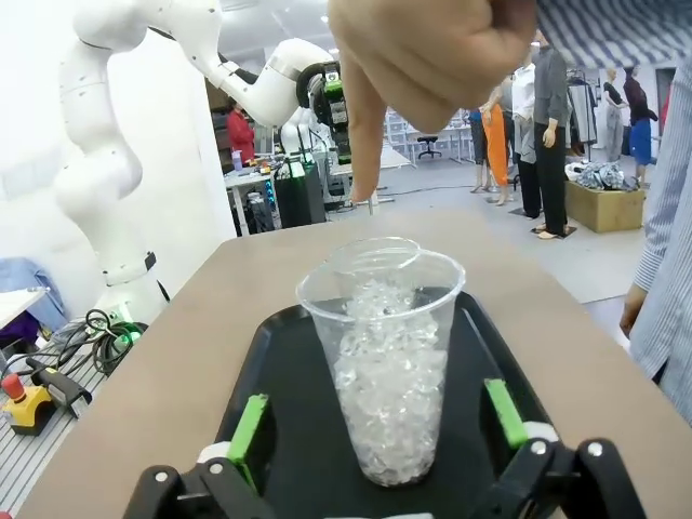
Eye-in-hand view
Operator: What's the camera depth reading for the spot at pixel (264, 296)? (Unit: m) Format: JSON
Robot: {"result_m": 0.573}
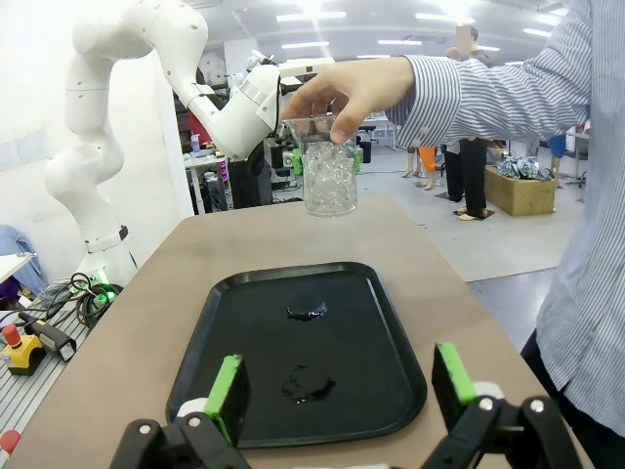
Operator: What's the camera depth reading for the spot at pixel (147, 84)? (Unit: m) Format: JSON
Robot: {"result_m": 1.658}
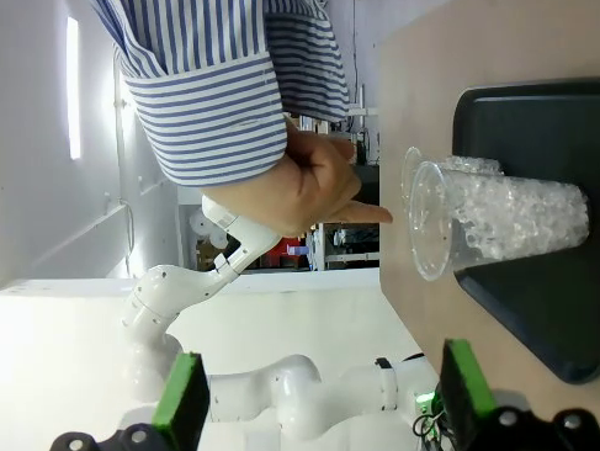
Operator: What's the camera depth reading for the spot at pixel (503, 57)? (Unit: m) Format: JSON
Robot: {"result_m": 0.465}
